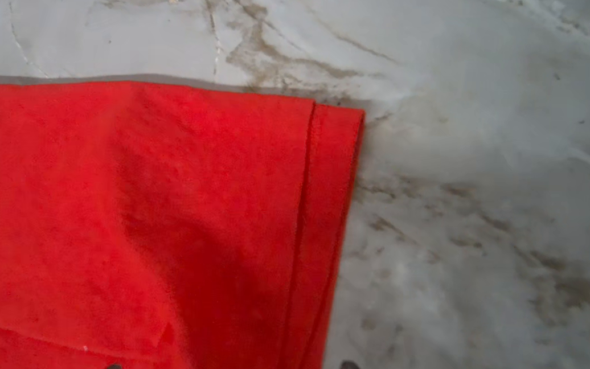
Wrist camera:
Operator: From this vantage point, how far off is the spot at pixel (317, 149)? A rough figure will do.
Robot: 15 cm
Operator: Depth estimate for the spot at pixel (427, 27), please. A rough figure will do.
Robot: 16 cm
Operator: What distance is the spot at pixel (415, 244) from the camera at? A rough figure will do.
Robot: 14 cm
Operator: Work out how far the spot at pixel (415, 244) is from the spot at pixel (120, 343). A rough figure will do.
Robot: 12 cm
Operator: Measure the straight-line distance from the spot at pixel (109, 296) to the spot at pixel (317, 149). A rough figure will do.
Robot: 10 cm
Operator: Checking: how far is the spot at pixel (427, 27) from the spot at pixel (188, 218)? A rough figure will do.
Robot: 12 cm
